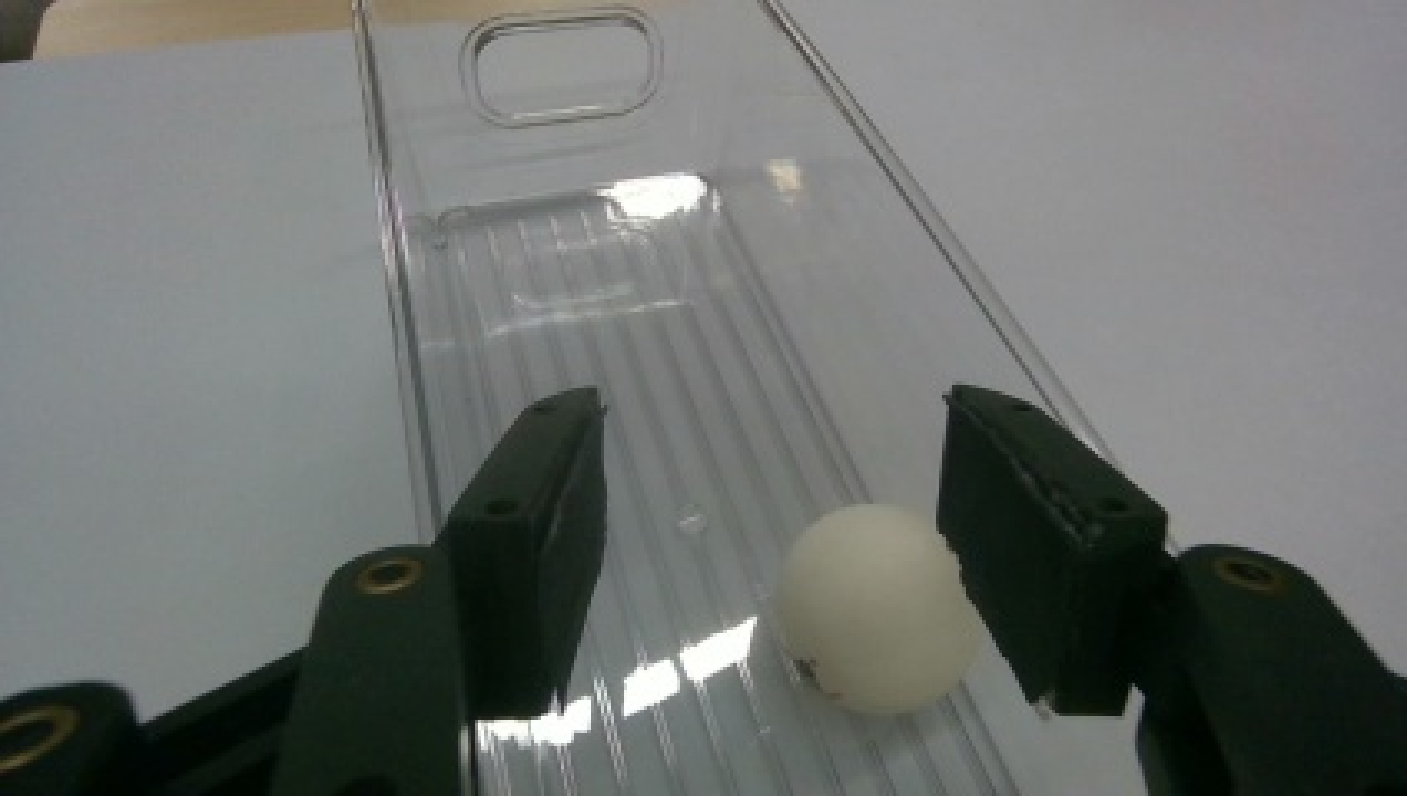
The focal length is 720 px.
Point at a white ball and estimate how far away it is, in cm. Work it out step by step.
Position in the image: (877, 615)
Endpoints: (836, 511), (909, 707)
Apparent size = √((909 − 836)² + (707 − 511)²) = 209 px
Actual size ≈ 4.0 cm
Distance = focal length × actual size / apparent size = 720 × 4.0 / 209 = 13.8 cm
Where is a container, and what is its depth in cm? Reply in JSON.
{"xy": [671, 240], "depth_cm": 23.3}
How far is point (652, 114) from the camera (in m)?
0.268
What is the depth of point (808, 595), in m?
0.141
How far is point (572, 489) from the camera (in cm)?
8.2
